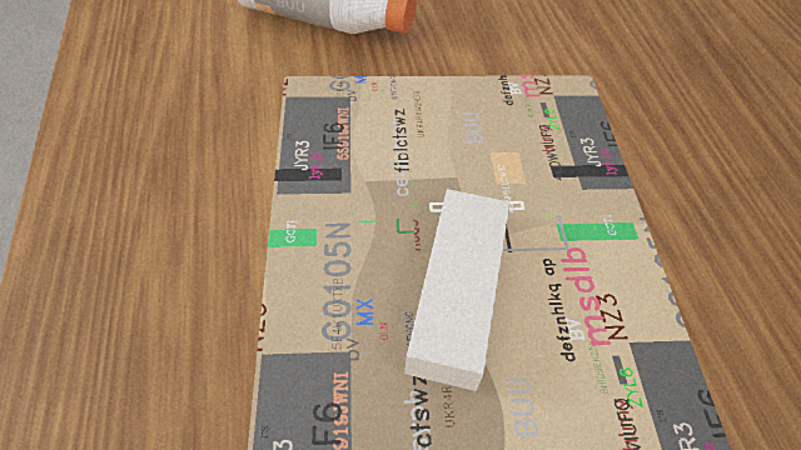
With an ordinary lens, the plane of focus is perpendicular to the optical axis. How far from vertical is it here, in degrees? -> 54°
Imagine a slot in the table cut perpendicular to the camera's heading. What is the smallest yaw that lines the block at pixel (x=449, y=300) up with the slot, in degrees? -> 77°
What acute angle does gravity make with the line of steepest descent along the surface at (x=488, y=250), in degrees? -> 90°
